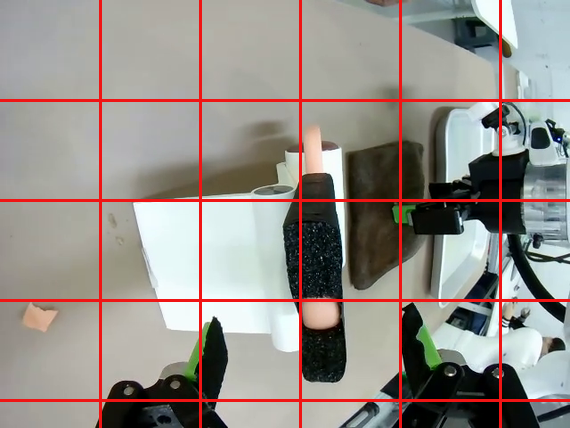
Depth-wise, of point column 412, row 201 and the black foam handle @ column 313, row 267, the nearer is the black foam handle @ column 313, row 267.
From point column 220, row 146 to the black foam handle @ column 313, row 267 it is 153 mm.
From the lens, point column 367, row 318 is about 423 mm away.
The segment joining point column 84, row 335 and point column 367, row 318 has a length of 352 mm.
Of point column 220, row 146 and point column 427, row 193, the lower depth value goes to point column 220, row 146.
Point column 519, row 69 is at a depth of 2373 mm.
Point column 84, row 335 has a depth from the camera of 192 mm.
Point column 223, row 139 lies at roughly 239 mm from the camera.
